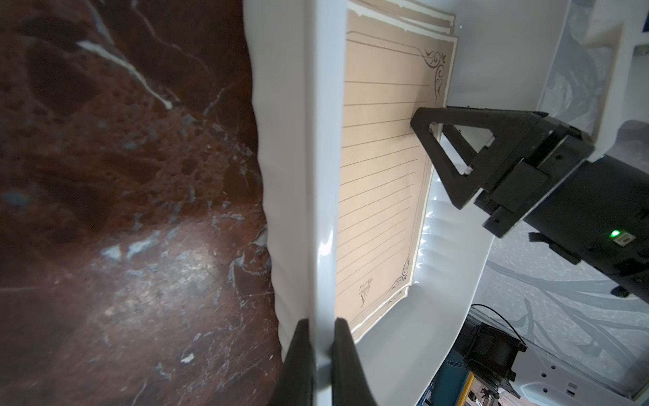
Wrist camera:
Q1. The paper at x=400, y=55 — how far ahead of the fingertips along the approach axis? Use a full sentence.
A1. Only counting the approach direction, the paper at x=400, y=55 is forward of the fingertip plane by 11.9 centimeters.

Q2. Estimate how far the paper at x=400, y=55 sits to the left or right of the gripper tips. Use a full sentence.
A2. Measured left/right from the fingertips, the paper at x=400, y=55 sits 5.3 centimeters right.

